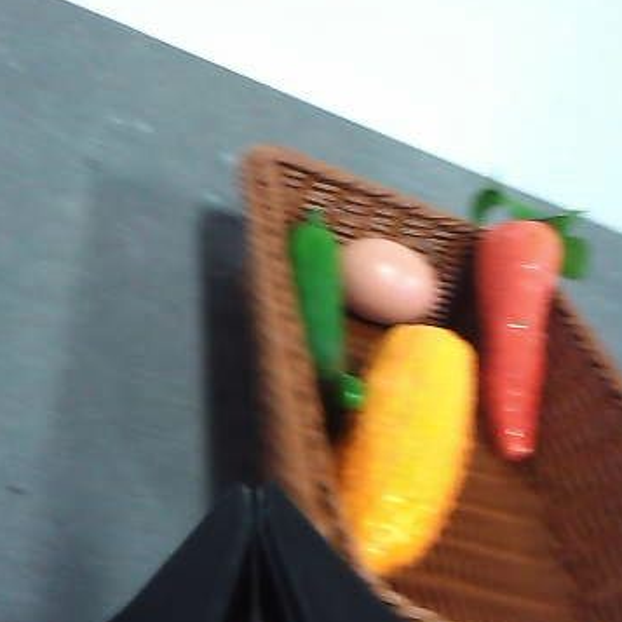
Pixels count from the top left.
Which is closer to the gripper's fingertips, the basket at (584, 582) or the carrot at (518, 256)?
the basket
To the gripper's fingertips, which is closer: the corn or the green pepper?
the corn
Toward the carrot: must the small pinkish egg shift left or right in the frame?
right
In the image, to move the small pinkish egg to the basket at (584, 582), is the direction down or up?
down
